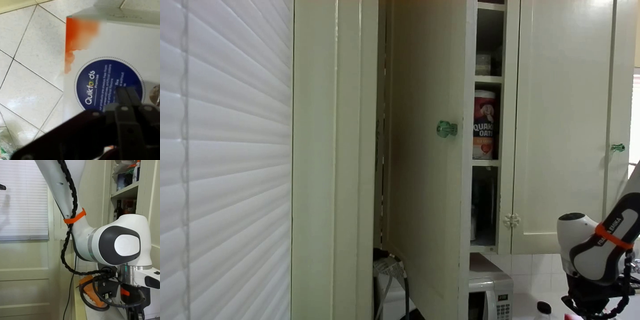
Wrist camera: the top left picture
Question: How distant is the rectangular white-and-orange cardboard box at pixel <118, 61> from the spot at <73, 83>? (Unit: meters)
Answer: It's about 0.051 m.

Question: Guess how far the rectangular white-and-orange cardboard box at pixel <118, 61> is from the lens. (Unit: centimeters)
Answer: The rectangular white-and-orange cardboard box at pixel <118, 61> sits about 18.3 cm away.

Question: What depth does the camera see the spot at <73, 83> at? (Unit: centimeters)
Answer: Roughly 20.6 cm.

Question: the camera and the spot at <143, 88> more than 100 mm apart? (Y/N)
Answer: Y

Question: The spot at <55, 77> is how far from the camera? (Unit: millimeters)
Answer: Depth: 363 mm.

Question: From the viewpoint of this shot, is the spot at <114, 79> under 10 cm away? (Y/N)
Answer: N

